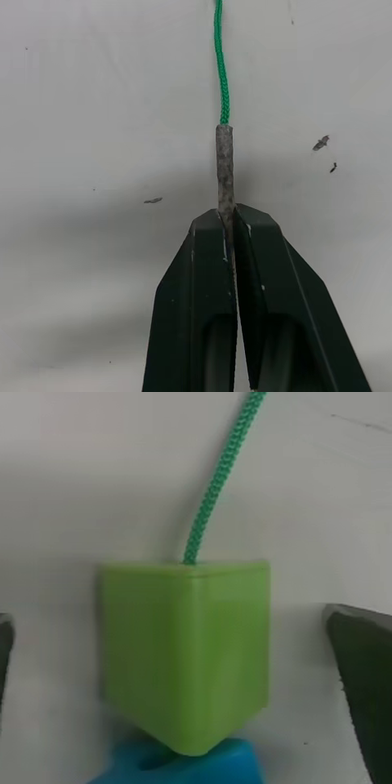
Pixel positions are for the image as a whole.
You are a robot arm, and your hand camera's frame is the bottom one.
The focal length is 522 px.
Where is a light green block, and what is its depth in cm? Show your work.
Location: (188, 653)
Opposite edges: (183, 566), (185, 754)
Size in the image = sqrt((185 - 183)^2 + (754 - 566)^2) = 188 px
Actual size ≈ 3.1 cm
Depth = focal length * actual size / size in the image = 522 * 3.1 / 188 = 8.6 cm
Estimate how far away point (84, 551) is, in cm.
10.0
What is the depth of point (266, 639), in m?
0.093
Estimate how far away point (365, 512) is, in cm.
9.7
